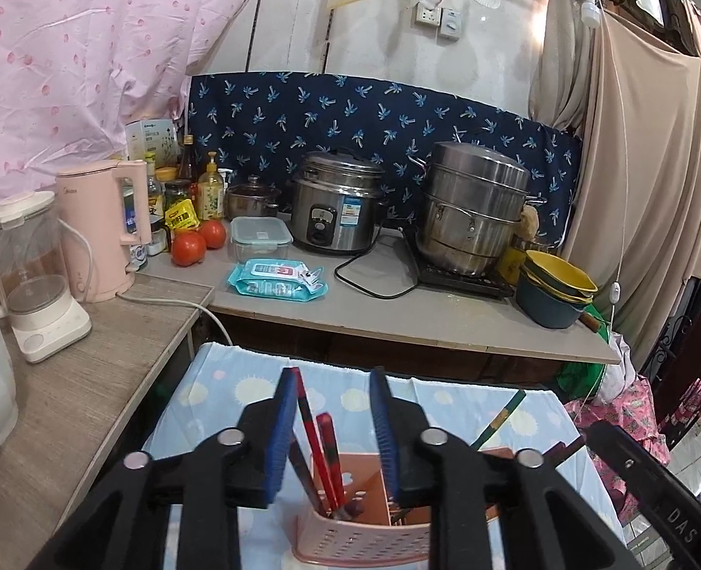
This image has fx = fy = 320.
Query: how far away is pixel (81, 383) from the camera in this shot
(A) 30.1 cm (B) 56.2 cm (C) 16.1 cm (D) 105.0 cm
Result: (A) 30.1 cm
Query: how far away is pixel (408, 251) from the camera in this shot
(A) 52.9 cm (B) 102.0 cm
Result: (B) 102.0 cm
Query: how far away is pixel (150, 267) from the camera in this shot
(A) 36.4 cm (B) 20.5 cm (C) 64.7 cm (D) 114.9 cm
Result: (C) 64.7 cm
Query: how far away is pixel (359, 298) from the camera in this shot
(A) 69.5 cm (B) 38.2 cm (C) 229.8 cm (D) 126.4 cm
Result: (A) 69.5 cm
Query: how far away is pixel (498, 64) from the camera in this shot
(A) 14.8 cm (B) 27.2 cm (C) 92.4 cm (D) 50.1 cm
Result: (C) 92.4 cm
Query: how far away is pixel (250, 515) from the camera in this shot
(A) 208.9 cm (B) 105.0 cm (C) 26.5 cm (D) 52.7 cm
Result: (C) 26.5 cm
